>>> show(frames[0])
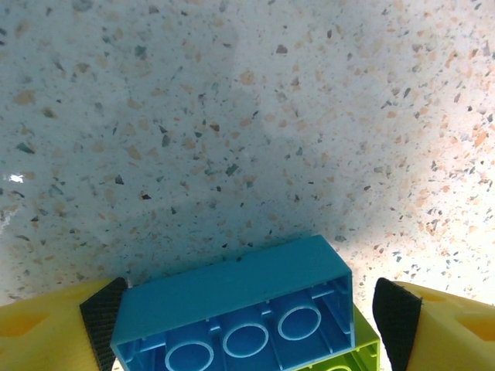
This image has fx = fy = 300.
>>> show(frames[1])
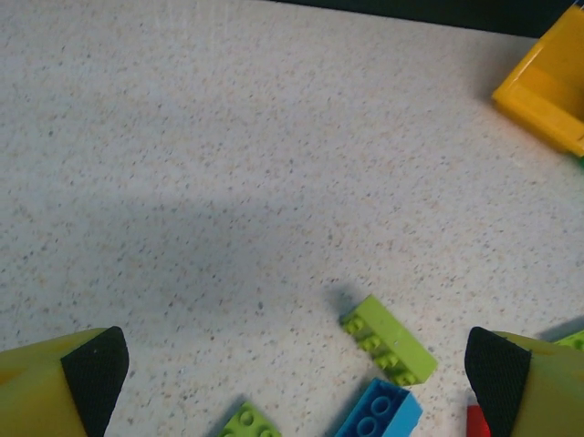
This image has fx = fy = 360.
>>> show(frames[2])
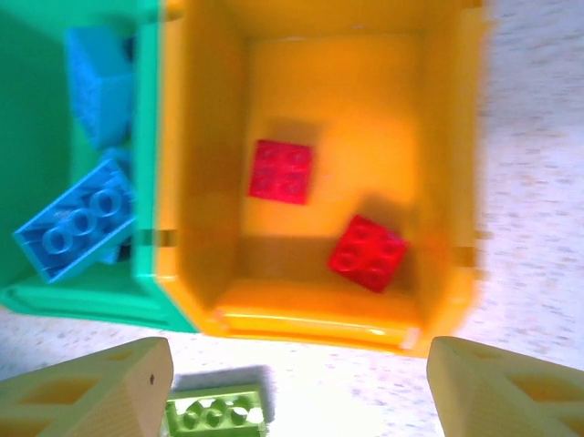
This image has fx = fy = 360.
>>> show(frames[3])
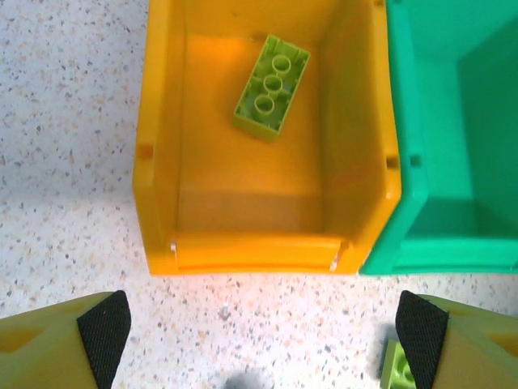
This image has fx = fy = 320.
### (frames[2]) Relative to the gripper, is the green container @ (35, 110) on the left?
yes

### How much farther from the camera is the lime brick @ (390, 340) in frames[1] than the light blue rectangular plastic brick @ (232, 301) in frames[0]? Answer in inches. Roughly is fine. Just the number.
6

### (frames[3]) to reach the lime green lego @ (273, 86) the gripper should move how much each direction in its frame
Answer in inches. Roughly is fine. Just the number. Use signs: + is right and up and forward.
[0, 2, 6]

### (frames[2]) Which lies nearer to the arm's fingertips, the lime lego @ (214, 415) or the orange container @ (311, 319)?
orange container

